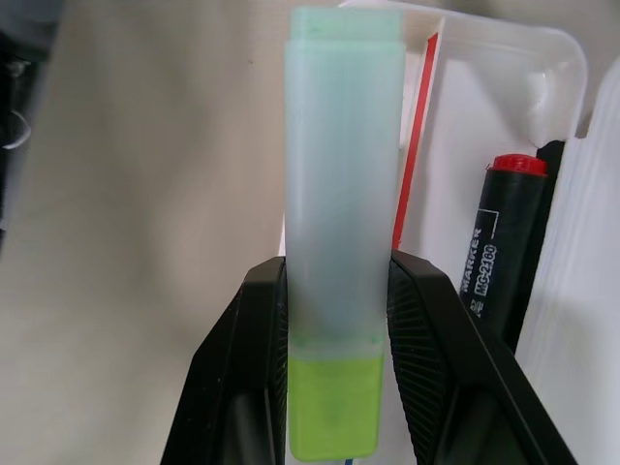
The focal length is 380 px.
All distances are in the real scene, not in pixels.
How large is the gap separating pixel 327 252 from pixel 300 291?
11 mm

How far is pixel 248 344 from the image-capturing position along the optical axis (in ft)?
0.212

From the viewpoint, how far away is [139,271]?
5.89 inches

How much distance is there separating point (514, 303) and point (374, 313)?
0.231ft

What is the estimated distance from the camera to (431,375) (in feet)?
0.208

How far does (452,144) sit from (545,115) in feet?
0.113

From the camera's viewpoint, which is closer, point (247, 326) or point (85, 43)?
point (247, 326)

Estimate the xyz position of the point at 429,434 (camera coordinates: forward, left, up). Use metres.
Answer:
(0.065, -0.021, -0.035)

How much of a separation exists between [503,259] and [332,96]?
8.7 centimetres

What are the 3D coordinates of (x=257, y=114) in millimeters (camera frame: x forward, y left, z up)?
(142, 18, 44)

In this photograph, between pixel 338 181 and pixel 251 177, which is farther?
pixel 251 177

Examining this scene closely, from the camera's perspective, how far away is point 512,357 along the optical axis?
6.1 centimetres

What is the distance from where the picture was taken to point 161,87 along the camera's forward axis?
5.55 inches

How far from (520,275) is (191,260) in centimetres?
12.0

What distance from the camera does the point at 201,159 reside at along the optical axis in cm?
14.5

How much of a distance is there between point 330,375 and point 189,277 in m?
0.080

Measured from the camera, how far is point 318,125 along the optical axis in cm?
7.9

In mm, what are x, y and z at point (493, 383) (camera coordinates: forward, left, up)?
(58, -29, -23)

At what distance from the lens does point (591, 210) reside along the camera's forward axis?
0.123m

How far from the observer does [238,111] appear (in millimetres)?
142
